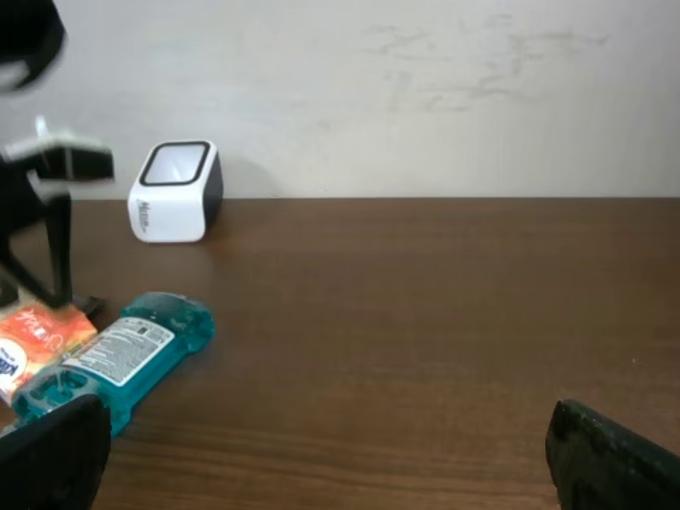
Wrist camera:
Setting something down next to the orange-and-yellow packet at (36,337) but not between the blue bottle at (162,330) and the orange-and-yellow packet at (36,337), which side of the orange-and-yellow packet at (36,337) should it go, right or left?

left

Should a gripper that must stay clear of the orange-and-yellow packet at (36,337) avoid moving right from the blue bottle at (162,330), as seen by the camera?

no

